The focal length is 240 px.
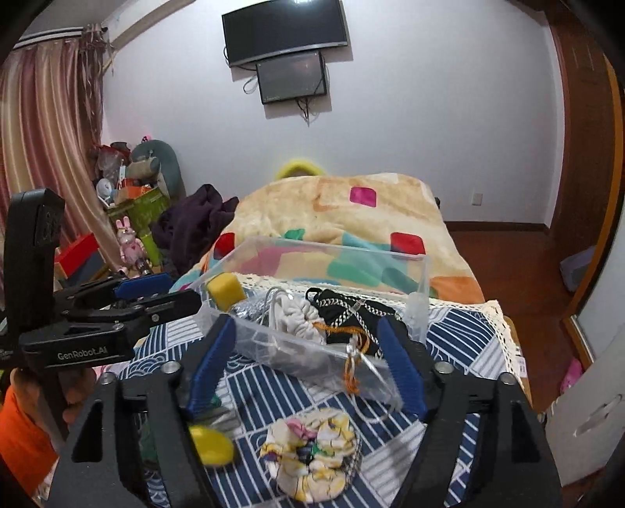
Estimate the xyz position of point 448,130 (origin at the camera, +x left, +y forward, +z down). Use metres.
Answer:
(-0.909, 1.173, -0.821)

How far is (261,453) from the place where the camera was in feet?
0.52

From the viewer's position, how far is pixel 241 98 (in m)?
1.25

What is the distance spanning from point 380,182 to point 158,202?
1.46 metres

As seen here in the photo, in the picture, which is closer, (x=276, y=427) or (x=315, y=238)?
(x=276, y=427)

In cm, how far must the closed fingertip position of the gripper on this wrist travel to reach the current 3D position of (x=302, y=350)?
7.0

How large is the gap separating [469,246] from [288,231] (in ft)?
4.51

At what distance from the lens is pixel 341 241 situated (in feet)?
1.79

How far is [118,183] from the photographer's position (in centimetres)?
134.1

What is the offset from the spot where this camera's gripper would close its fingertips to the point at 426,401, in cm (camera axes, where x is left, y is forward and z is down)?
(-3.7, -7.0, 0.8)

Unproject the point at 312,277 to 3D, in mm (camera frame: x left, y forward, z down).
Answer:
(-12, 389, 28)

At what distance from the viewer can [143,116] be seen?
52.25 inches

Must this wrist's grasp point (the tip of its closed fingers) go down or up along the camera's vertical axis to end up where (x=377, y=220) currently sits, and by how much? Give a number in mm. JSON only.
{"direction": "up", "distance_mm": 141}

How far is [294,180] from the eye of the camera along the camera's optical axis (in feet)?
2.75

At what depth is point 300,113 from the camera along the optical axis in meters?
1.28

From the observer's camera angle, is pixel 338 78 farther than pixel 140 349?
Yes

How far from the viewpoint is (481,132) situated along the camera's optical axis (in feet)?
3.65

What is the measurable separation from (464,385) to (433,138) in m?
1.61

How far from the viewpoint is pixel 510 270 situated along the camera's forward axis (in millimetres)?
1111

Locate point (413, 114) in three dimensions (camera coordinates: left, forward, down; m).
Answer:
(-0.658, 1.171, -0.882)

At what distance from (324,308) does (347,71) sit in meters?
1.45

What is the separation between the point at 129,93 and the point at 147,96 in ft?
0.78

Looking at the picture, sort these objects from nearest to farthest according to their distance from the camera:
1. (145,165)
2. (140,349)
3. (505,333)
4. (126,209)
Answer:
(505,333) < (140,349) < (126,209) < (145,165)

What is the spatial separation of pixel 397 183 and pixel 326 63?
0.97 m

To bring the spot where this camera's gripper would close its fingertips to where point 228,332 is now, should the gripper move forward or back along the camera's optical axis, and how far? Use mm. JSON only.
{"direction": "back", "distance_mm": 28}

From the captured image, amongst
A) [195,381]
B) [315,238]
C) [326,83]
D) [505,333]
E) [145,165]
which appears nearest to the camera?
[195,381]

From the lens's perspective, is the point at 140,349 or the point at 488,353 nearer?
the point at 488,353
